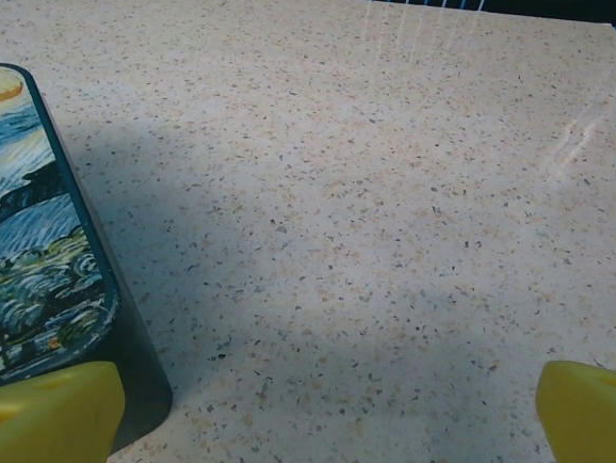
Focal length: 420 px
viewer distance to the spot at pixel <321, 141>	256 millimetres
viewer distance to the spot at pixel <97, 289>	101 millimetres
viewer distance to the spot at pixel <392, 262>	202 millimetres
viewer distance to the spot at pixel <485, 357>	174 millimetres
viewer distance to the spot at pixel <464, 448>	152 millimetres
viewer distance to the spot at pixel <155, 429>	150 millimetres
